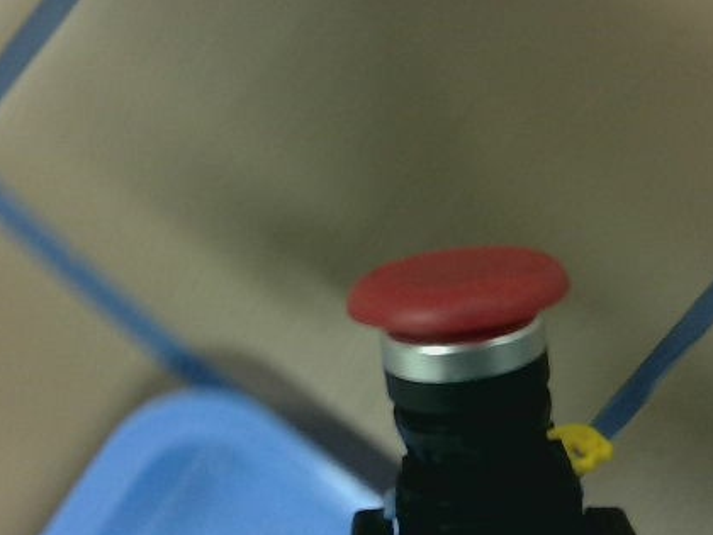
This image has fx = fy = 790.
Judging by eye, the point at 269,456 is 0.254 m from the camera.
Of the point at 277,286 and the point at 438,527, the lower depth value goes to the point at 438,527.
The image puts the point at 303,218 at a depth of 0.277 m.
